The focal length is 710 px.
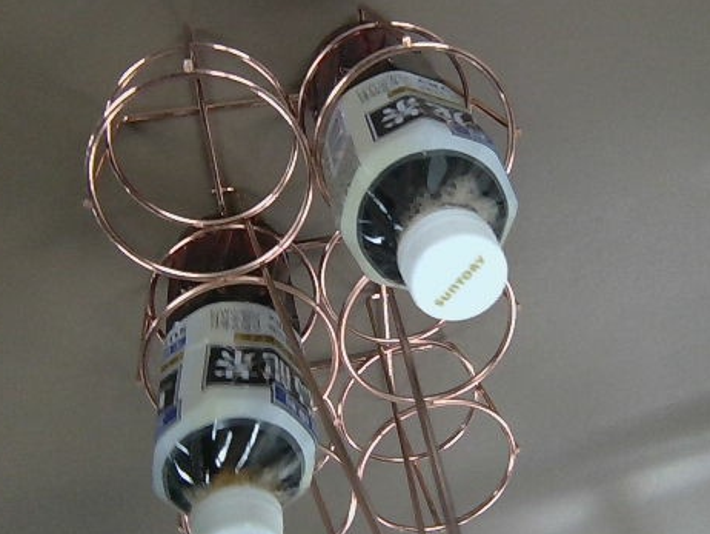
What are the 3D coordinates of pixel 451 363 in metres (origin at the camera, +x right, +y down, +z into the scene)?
(0.065, 0.066, 0.483)

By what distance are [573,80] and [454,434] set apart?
0.852 feet

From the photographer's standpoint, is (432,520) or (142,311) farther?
(432,520)

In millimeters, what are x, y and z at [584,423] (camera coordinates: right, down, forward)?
(173, 118, 532)

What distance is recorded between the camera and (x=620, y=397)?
1.732ft

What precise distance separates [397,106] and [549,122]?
0.18 m

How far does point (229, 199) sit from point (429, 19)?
0.14 meters

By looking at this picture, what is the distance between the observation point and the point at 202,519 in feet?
0.80

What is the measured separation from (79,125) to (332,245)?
0.480 feet

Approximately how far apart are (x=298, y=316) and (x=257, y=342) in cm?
14.4

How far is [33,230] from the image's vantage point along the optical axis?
0.39 m

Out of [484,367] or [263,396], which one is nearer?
[263,396]

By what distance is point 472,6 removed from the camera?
37.8 centimetres

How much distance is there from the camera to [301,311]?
17.30 inches

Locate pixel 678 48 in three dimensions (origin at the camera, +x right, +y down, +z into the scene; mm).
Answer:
(191, -129, 410)

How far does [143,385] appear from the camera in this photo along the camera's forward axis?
431 mm

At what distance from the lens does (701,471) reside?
1.920ft

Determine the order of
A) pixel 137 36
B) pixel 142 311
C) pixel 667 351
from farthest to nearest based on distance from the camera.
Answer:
pixel 667 351, pixel 142 311, pixel 137 36

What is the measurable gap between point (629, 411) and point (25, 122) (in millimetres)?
449

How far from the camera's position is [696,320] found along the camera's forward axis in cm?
50.9

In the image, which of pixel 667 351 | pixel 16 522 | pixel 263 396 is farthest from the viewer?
pixel 667 351

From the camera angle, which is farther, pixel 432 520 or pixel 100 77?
pixel 432 520

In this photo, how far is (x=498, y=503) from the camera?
556 mm
